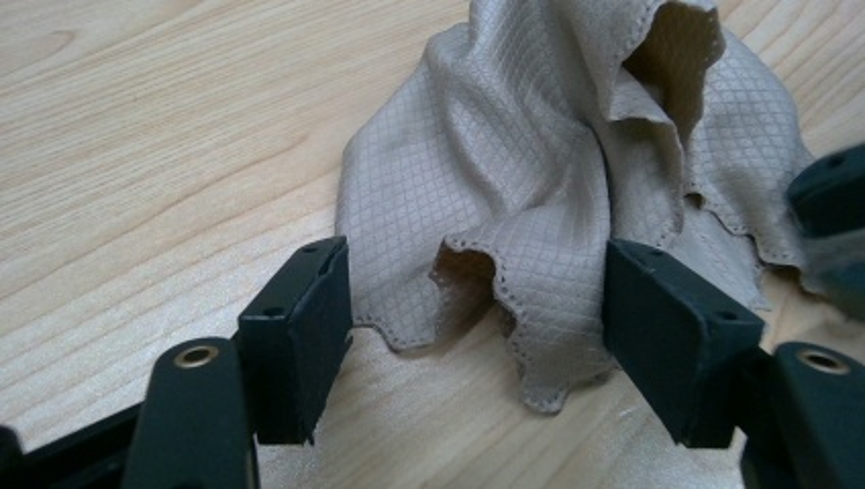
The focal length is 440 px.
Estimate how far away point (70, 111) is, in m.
0.141
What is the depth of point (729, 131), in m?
0.106
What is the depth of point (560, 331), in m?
0.082
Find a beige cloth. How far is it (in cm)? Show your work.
Position in the image: (586, 123)
Edge pixels: (339, 205), (782, 205)
Apparent size = 782 - 339 = 443 px
Real size ≈ 11.0 cm
Depth = focal length × real size / apparent size = 440 × 11.0 / 443 = 10.9 cm
